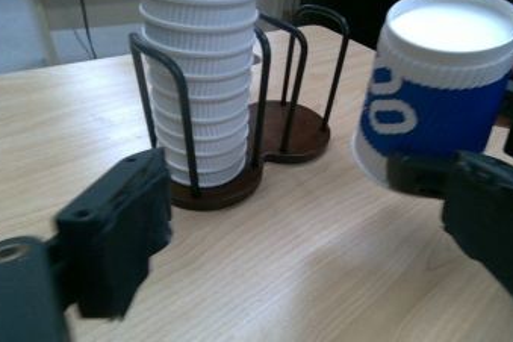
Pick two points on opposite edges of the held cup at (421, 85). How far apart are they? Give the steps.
True size ≈ 6.6 cm
Edges: (372, 69), (498, 111)
Apparent size = √((498 − 372)² + (111 − 69)²) = 133 px
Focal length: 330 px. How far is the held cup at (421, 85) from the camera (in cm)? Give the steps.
Depth = focal length × true size / apparent size = 330 × 6.6 / 133 = 16.4 cm
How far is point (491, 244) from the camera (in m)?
0.079
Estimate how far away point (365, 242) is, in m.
0.268
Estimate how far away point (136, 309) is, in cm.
20.6
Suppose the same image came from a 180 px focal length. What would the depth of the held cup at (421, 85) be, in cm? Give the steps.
Depth = focal length × true size / apparent size = 180 × 6.6 / 133 = 8.9 cm
